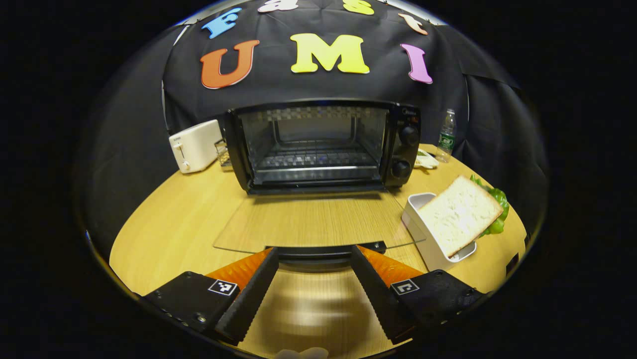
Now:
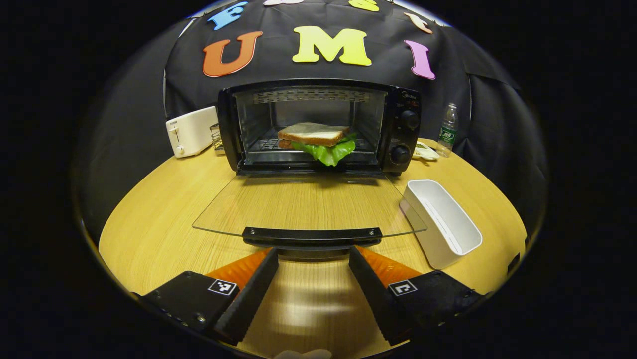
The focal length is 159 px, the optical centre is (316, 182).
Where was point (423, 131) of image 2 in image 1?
[423, 136]
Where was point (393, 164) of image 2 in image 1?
[394, 178]
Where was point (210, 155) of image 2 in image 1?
[216, 171]
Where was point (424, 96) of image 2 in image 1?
[422, 105]
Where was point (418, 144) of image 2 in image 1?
[418, 153]
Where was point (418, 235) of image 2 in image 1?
[418, 245]
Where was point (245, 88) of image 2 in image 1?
[250, 109]
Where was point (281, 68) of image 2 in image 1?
[281, 78]
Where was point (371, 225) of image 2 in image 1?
[376, 238]
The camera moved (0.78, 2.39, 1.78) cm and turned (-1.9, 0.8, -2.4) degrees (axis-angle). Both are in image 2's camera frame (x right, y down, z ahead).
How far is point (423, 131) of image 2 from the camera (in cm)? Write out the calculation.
In image 1: (423, 136)
Lens distortion: too large to triangulate
Depth by eye ≈ 59.8 cm
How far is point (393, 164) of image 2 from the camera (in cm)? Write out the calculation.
In image 1: (394, 178)
Lens distortion: too large to triangulate
Depth by eye ≈ 24.8 cm
